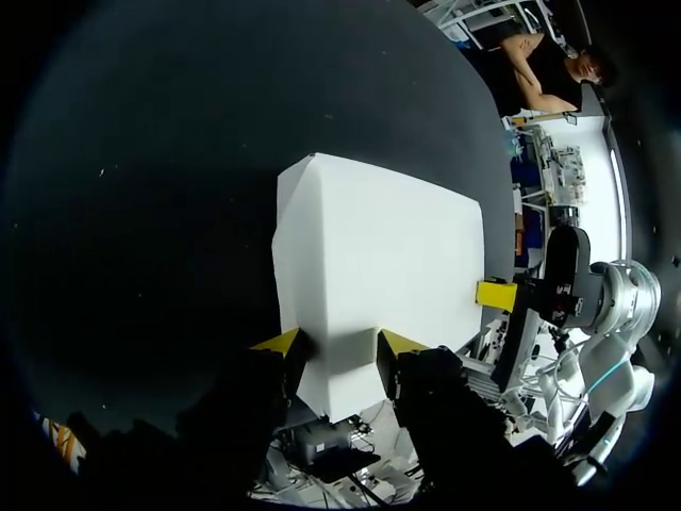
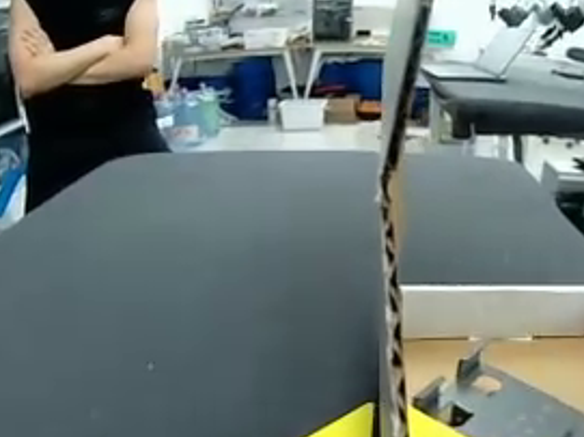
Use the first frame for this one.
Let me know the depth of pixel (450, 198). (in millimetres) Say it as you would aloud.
one hundred fifty-five millimetres

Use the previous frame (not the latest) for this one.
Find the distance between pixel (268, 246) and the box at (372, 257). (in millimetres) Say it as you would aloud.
sixty millimetres

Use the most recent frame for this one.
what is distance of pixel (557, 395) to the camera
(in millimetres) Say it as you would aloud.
two hundred thirteen millimetres

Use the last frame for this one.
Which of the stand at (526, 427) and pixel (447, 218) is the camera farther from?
pixel (447, 218)

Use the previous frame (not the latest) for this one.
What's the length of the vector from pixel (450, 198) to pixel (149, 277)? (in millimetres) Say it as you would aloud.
two hundred four millimetres

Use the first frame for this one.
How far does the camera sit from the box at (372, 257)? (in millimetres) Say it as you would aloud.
one hundred six millimetres

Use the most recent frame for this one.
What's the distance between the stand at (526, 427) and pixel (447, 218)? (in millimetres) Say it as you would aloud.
two hundred eighty-five millimetres

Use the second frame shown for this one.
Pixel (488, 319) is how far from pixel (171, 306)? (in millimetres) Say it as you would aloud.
two hundred thirty-one millimetres

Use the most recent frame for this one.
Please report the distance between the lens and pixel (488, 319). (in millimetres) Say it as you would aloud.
two hundred sixty-four millimetres

